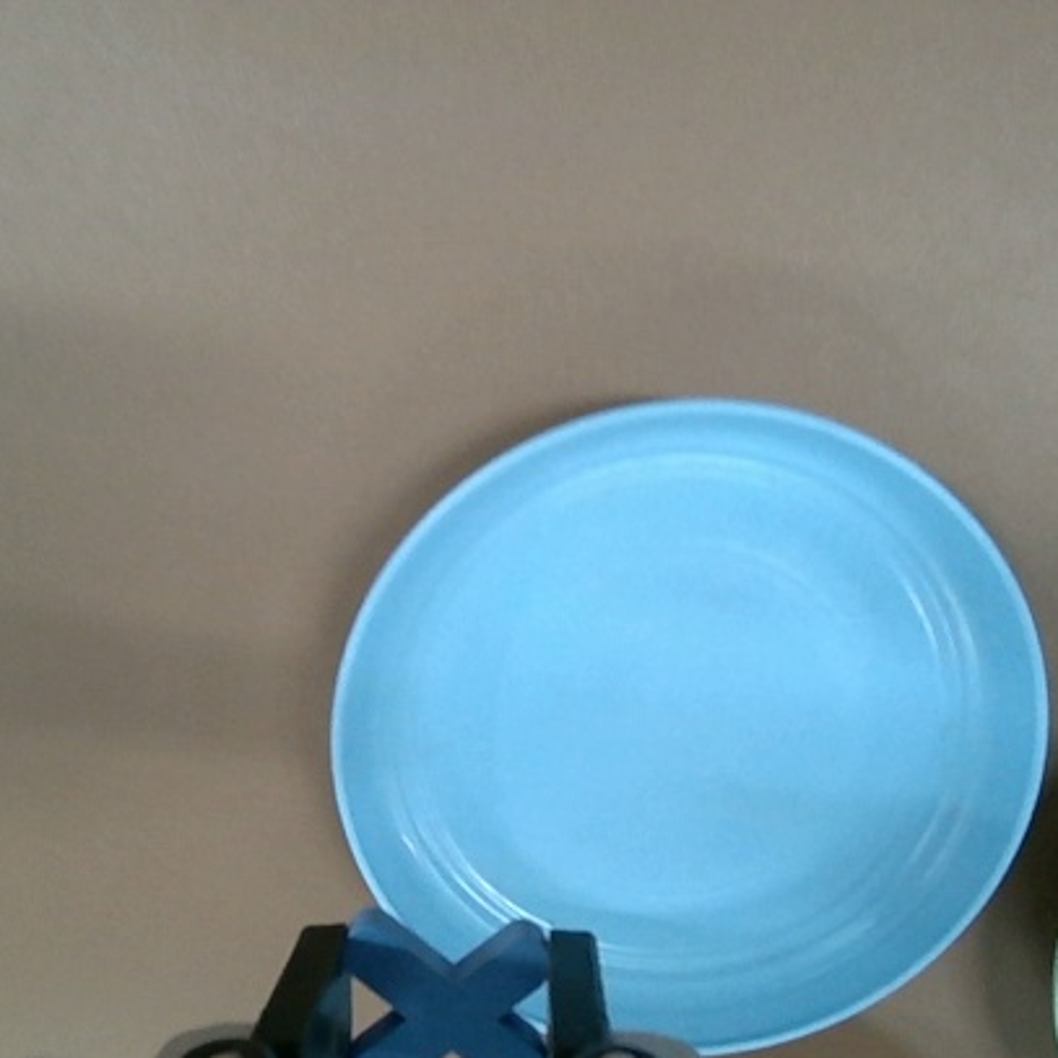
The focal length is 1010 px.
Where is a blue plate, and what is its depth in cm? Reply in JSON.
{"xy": [690, 695], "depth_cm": 29.8}
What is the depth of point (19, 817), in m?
0.322
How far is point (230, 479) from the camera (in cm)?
28.8
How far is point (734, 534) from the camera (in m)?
0.281
